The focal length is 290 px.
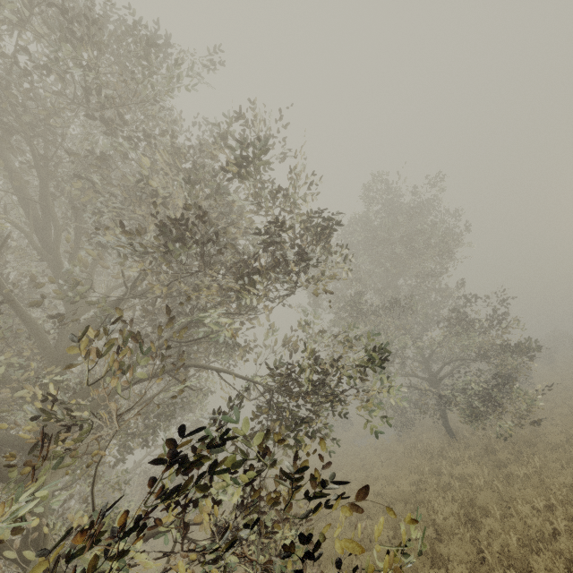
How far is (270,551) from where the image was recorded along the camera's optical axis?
551cm

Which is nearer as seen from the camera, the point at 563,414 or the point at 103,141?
the point at 103,141

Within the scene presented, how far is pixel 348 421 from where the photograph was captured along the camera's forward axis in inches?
1120

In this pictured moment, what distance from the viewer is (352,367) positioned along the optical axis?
5.55 m

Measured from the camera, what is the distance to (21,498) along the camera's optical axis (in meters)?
2.68

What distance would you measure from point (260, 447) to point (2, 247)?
6.26 m

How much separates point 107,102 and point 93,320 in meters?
4.79

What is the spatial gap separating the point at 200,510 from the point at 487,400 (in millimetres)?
14687

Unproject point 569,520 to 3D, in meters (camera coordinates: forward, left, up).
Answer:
(7.56, -7.48, -6.18)

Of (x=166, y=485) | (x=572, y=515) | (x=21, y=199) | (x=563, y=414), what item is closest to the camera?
(x=166, y=485)

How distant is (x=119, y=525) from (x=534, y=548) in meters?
9.28

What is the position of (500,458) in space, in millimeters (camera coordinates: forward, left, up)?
(11805, -8835, -7101)

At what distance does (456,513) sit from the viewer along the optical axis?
341 inches

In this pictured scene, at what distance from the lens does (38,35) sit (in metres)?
5.16

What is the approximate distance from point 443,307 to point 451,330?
8.46 metres

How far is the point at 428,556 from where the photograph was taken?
7.46 m

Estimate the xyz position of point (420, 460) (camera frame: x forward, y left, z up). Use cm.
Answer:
(1369, -639, -832)

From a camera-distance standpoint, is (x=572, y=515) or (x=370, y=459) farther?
(x=370, y=459)

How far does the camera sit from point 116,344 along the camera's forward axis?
6809 mm

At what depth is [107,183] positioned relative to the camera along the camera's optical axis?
5.84m

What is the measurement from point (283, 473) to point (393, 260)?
15774mm

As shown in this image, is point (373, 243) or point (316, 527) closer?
point (316, 527)

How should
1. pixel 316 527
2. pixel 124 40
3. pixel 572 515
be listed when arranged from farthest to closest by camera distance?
pixel 316 527
pixel 572 515
pixel 124 40
